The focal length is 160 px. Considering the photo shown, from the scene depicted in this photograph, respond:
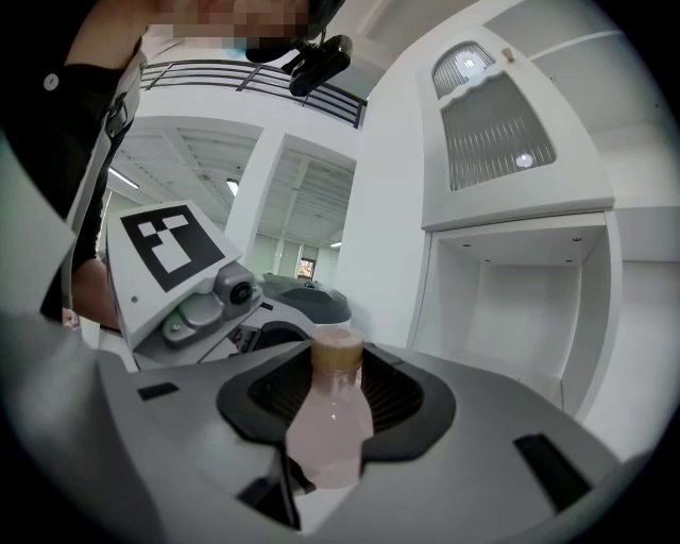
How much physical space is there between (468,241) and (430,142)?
0.240 meters

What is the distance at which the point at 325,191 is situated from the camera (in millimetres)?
2744

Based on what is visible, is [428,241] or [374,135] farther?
[374,135]

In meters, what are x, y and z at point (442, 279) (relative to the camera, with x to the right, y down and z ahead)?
(0.196, 0.024, 0.272)

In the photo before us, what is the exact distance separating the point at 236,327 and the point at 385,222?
90.9cm

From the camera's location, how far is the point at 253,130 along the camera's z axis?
1138 millimetres

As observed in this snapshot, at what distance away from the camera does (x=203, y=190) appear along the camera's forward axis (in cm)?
285.2

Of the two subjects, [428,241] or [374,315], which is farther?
[374,315]

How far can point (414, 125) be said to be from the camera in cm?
70.8

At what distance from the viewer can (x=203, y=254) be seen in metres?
0.087

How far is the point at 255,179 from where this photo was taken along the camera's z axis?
3.772 ft

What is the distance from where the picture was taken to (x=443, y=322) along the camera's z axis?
0.926 ft

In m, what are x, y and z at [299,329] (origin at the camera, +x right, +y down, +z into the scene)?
(-0.034, 0.053, 0.130)

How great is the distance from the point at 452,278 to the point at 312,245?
4543 millimetres

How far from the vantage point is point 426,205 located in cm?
27.8

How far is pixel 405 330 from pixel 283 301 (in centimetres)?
50.0

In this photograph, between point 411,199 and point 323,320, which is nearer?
point 323,320
